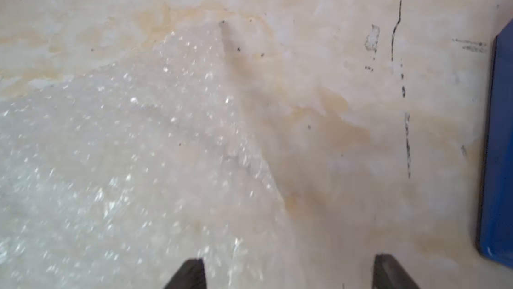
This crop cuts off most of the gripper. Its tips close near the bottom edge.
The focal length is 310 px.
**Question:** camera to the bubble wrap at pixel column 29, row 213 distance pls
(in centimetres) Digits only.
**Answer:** 19.1

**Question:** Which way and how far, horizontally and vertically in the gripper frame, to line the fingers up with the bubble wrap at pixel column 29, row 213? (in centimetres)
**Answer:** 16.0 to the left; 5.2 down

